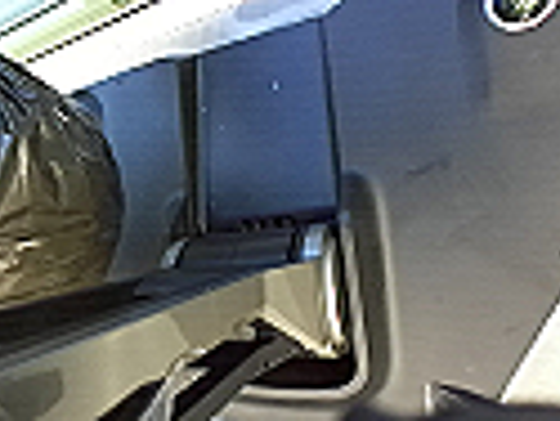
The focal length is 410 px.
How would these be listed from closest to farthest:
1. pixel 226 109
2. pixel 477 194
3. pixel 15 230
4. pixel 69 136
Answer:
1. pixel 15 230
2. pixel 69 136
3. pixel 477 194
4. pixel 226 109

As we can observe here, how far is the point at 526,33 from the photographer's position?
383mm

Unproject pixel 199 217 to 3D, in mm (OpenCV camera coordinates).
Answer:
(-109, 9, 536)

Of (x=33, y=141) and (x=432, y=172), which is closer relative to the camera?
(x=33, y=141)

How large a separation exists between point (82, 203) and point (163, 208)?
246 mm

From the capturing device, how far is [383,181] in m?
0.423

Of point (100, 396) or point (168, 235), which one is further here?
point (168, 235)

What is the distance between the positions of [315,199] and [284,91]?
0.135 meters

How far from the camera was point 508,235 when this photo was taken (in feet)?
1.297

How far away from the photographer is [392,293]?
41.7 centimetres

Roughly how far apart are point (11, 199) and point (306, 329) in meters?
0.243

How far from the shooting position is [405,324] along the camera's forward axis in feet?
1.360

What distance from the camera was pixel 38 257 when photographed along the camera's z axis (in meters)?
0.268

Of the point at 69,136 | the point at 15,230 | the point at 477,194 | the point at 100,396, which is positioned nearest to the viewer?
the point at 100,396

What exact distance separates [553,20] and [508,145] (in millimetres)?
112

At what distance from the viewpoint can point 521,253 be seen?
1.285 ft

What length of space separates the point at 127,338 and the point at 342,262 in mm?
281

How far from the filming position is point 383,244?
0.420m

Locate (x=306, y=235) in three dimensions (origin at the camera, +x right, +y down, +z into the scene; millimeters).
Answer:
(26, 24, 404)

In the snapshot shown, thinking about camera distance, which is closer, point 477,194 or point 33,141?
point 33,141

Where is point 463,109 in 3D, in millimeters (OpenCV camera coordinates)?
(175, -97, 404)

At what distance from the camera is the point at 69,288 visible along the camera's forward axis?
0.967ft

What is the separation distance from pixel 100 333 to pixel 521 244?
0.381 m
